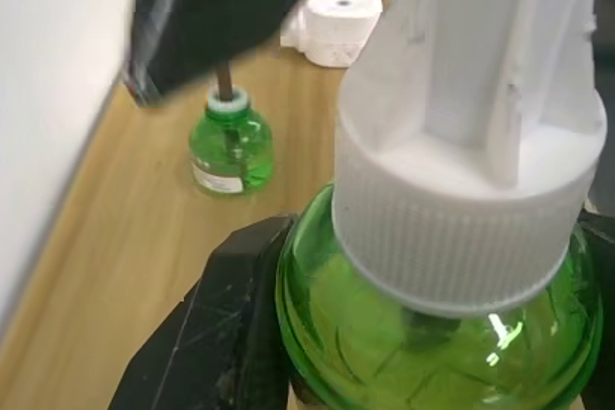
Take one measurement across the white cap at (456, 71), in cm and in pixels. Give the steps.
Physical size ≈ 2.4 cm
Opposite edges: (352, 67), (592, 78)
Size in pixels = √((592 - 352)² + (78 - 67)²) = 240 px
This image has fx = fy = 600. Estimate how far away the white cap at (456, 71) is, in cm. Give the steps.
Distance from the camera = focal length · physical size / size in pixels = 600 · 2.4 / 240 = 6.0 cm
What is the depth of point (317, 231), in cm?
7.3
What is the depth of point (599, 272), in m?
0.076
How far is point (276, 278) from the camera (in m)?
0.073
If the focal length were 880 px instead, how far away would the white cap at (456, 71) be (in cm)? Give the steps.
Distance from the camera = focal length · physical size / size in pixels = 880 · 2.4 / 240 = 8.8 cm
